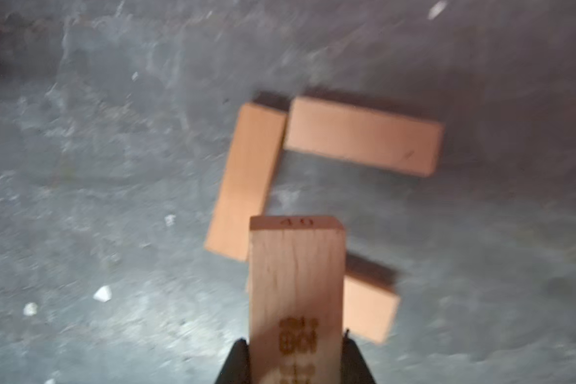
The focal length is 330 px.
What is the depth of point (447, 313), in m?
0.180
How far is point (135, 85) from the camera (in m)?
0.195
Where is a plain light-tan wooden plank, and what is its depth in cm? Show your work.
Location: (297, 246)
Edges: (249, 345), (341, 345)
Span in the image = 341 - 249 = 92 px
Actual span ≈ 2.4 cm
Depth = focal length × actual span / span in the image = 330 × 2.4 / 92 = 8.6 cm
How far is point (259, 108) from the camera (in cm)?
17.3
